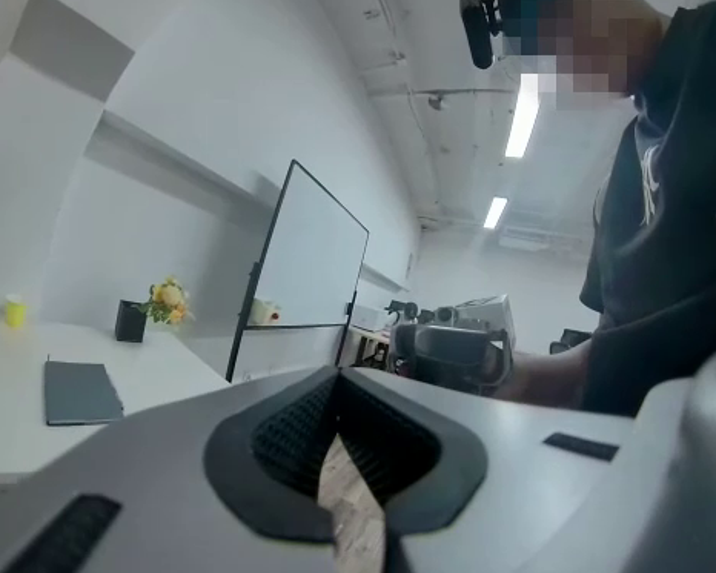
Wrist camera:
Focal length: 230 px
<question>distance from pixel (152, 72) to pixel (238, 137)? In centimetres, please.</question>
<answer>48.3cm</answer>
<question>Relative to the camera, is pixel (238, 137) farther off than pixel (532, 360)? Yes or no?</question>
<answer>Yes</answer>
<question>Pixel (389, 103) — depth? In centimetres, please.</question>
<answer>205.9cm</answer>
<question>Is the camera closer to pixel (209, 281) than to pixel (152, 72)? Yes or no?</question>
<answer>No</answer>
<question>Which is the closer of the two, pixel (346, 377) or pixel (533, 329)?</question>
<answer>Pixel (346, 377)</answer>
